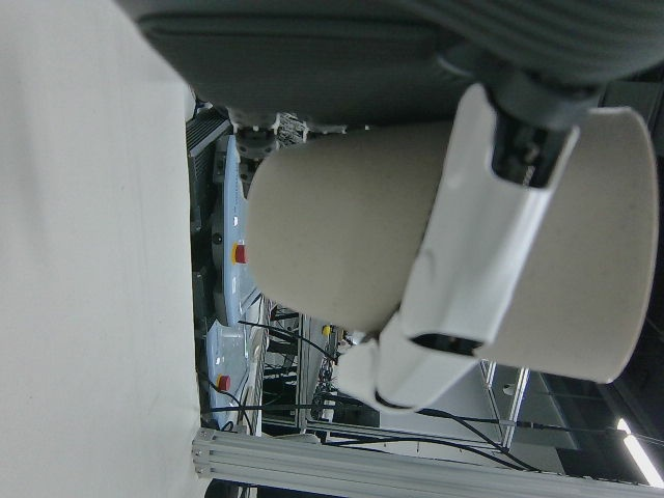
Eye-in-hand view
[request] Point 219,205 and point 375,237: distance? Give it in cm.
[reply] It comes to 62.1 cm.
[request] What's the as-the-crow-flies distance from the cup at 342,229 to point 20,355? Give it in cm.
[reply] It's about 31.6 cm.
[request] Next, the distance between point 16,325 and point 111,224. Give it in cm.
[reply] I get 12.5 cm.
